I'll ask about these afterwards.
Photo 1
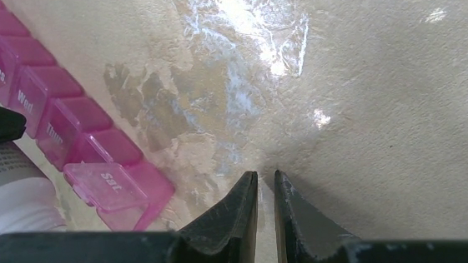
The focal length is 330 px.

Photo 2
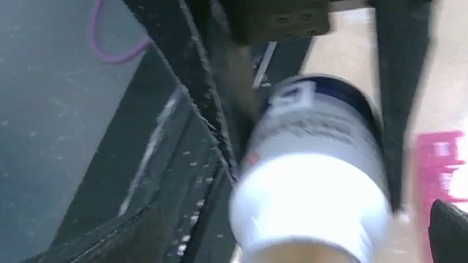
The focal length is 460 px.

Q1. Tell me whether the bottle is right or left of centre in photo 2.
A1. Right.

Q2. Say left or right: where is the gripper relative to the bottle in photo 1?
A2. Right.

